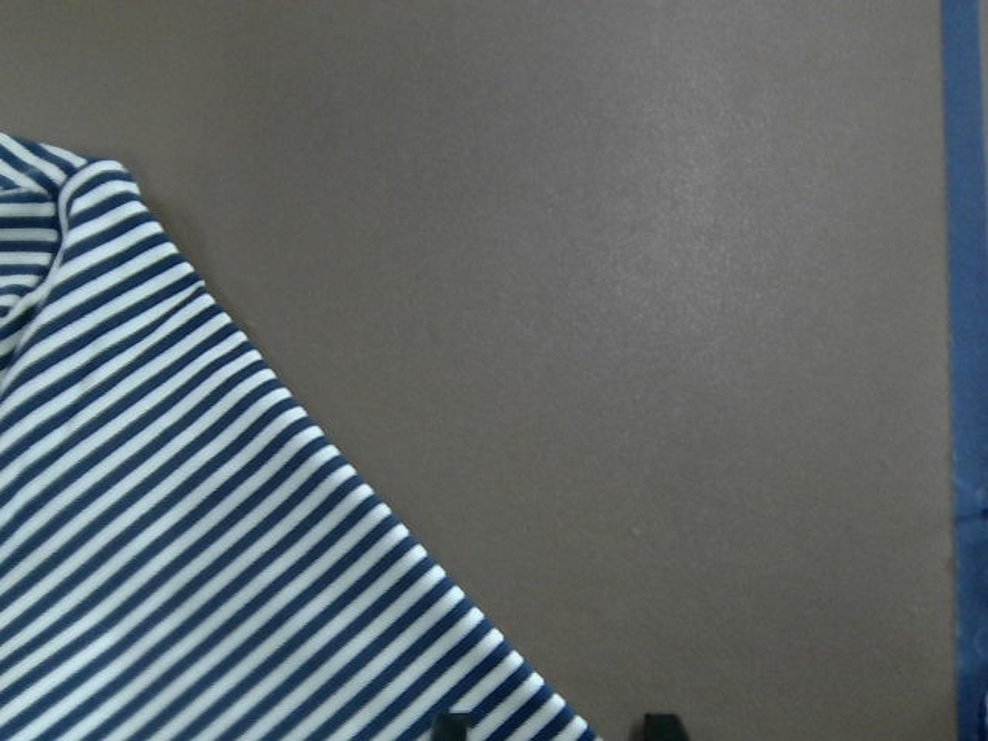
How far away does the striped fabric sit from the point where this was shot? 6.4 inches
